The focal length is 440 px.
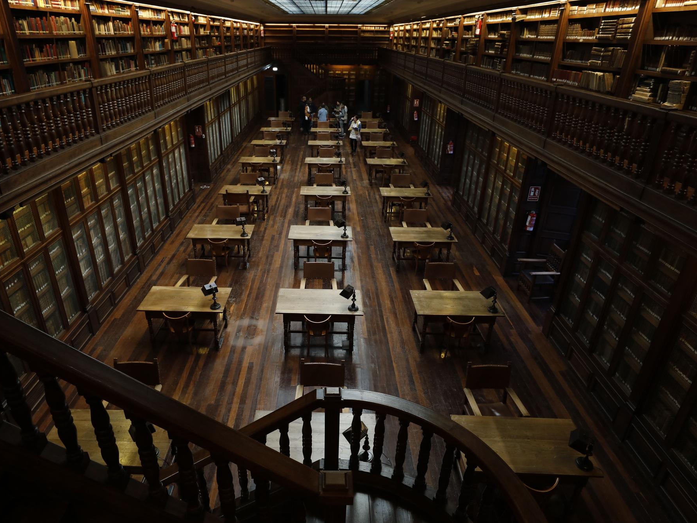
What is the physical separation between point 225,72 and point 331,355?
1019 centimetres

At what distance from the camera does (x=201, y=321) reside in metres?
6.73

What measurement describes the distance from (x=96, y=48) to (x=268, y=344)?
18.9ft

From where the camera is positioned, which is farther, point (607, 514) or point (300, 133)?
point (300, 133)

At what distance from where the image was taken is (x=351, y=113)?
23.7m

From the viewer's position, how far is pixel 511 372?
605 centimetres

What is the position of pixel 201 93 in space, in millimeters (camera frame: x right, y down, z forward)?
(-3491, -3993, 10451)

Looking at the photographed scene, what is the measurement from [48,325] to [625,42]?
858cm

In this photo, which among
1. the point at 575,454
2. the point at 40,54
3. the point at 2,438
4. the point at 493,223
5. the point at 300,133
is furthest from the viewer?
the point at 300,133

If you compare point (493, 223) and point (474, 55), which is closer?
point (493, 223)

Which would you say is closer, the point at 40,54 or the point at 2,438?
the point at 2,438

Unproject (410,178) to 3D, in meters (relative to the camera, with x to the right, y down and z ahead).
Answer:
(1.97, -2.65, 14.15)

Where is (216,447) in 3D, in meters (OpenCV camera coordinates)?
(-0.49, 0.69, 1.64)

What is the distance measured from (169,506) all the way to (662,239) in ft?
16.0

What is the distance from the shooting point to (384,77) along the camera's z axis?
2336 centimetres

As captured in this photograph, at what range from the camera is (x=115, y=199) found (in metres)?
7.23

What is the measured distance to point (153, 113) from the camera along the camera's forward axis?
24.9ft

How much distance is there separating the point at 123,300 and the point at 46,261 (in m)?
2.03

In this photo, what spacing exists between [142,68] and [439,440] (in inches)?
346

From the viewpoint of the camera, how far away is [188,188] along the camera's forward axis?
11250 millimetres

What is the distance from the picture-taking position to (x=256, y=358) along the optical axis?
6046 millimetres

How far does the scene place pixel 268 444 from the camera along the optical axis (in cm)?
357

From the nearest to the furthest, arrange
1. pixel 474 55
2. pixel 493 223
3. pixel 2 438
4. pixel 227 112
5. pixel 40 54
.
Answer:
pixel 2 438 < pixel 40 54 < pixel 493 223 < pixel 474 55 < pixel 227 112
